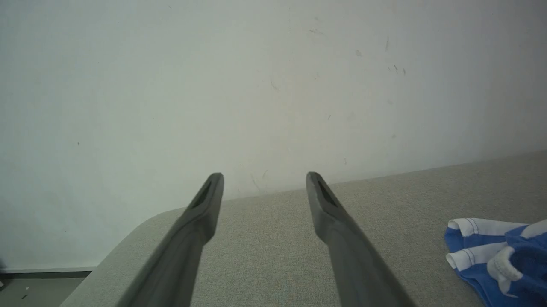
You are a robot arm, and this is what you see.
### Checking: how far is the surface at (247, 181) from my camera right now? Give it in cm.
62.7 cm

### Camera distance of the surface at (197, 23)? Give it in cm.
47.3 cm

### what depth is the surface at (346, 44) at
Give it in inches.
18.1 in

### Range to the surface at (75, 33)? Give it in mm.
505 mm

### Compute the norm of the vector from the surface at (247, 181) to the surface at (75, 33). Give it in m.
0.589 m

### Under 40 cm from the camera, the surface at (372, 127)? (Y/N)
N

